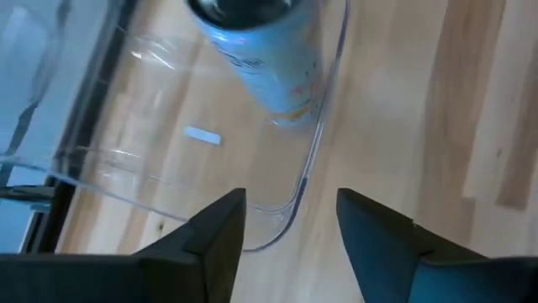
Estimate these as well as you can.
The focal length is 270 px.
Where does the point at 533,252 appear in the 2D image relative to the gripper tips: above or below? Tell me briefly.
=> The point at 533,252 appears below the gripper tips in the 2D image.
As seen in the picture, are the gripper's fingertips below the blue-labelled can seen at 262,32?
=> Yes.
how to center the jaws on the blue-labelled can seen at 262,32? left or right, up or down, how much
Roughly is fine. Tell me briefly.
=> Translate 1 cm left and 6 cm up.
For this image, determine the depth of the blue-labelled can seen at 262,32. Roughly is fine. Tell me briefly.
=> I'd estimate 10 cm.
